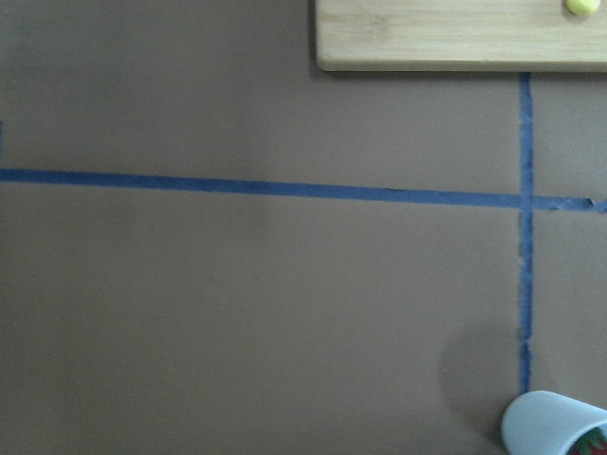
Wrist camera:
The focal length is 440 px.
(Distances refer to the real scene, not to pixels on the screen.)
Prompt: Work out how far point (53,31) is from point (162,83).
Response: About 0.089 meters

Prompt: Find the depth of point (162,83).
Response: About 0.318 meters

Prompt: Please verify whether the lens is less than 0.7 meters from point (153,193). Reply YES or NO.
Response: YES

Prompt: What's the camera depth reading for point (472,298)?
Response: About 0.313 meters

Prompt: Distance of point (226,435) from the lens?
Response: About 0.307 meters

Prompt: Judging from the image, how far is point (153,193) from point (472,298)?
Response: About 0.239 meters

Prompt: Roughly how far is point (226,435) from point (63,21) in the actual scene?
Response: About 0.320 meters

